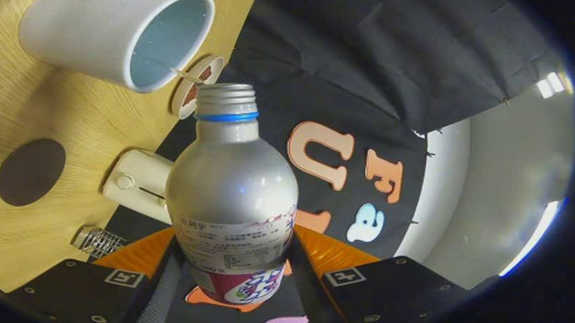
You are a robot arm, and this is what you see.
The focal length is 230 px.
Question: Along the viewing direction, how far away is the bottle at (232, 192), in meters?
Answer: Roughly 0.091 meters from the viewpoint.

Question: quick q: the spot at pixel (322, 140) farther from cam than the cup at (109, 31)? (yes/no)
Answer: Yes.

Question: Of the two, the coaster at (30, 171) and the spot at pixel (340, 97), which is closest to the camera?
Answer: It looks like the coaster at (30, 171) is nearer.

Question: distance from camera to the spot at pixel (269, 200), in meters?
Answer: Estimated at 0.098 meters.

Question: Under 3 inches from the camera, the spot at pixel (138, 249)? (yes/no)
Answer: No.

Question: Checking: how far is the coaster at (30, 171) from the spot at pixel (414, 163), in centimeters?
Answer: Somewhere around 139.4 centimeters.

